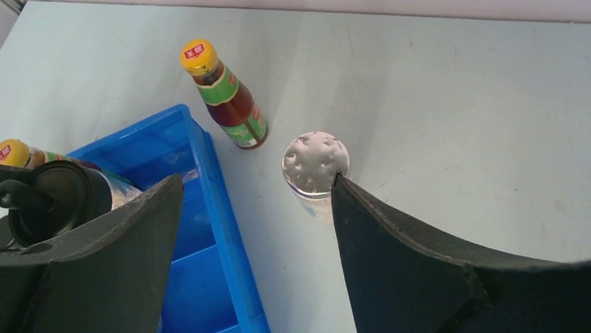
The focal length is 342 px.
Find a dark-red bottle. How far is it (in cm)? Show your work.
Position in the image: (229, 102)
Endpoints: (207, 108), (239, 81)
Apparent span = sqrt((239 - 207)^2 + (108 - 81)^2) = 42 px
Actual span ≈ 4.4 cm
Depth = focal length * actual span / apparent span = 342 * 4.4 / 42 = 35.8 cm
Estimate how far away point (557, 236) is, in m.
0.35
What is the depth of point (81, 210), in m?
0.22
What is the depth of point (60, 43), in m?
0.64
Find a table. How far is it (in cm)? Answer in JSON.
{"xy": [435, 98], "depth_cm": 43.0}
